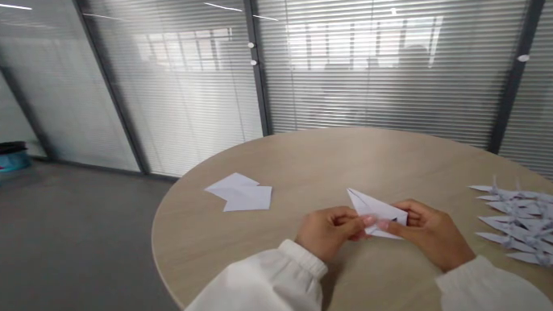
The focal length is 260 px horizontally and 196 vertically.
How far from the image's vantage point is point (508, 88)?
83.3 centimetres

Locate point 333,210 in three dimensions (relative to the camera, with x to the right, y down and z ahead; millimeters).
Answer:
(79, 98, 360)

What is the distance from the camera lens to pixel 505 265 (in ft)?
1.143

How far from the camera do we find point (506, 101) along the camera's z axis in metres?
0.867

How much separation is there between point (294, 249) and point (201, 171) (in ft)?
1.426

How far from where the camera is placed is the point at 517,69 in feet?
2.601

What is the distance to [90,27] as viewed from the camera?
1.605m

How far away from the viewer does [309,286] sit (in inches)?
11.89

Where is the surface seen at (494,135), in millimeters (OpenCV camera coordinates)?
(915, -105, 956)

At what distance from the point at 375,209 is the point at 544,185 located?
0.428 meters

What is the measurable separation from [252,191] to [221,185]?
0.262 feet

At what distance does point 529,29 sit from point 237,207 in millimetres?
1202

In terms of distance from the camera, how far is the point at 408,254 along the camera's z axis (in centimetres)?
38.6

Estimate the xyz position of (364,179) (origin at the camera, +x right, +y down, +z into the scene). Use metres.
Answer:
(0.208, 0.074, 0.596)

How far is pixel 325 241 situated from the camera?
331mm

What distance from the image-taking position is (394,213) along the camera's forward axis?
34.5cm
